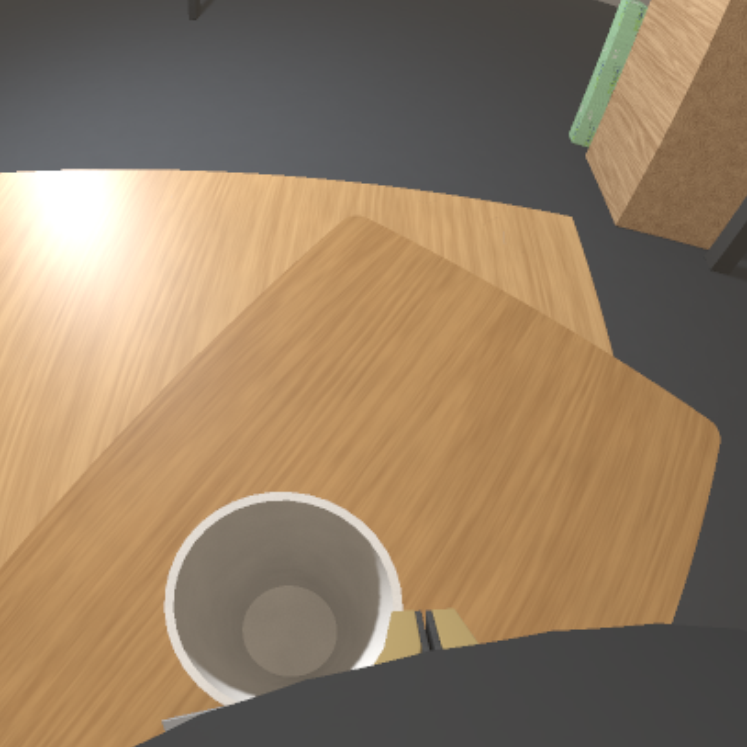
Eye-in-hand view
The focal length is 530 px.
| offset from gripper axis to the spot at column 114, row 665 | left by 0.138 m; down by 0.080 m |
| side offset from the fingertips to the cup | left by 0.058 m |
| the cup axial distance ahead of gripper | 0.140 m |
